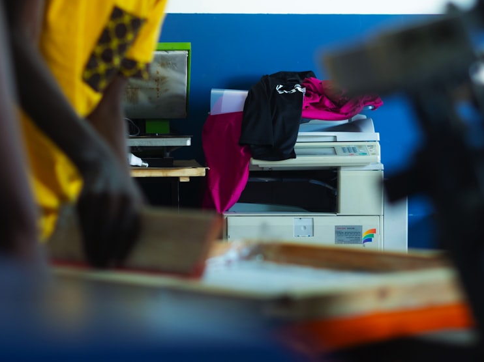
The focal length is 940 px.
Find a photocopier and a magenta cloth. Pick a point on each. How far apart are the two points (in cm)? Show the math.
Photocopier: at (321, 193), depth: about 326.4 cm
Magenta cloth: at (224, 160), depth: about 326.4 cm
Difference across the image: about 35.7 cm
Depth difference = 326.4 - 326.4 = 0.0 cm
Straight-line distance = sqrt(difference across the image^2 + depth difference^2) = sqrt(35.7^2 + 0.0^2) = 35.7 cm
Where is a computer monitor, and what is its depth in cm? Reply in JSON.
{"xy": [161, 88], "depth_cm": 330.1}
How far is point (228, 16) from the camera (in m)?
3.725
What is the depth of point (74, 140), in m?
1.215
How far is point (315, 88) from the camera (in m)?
3.288
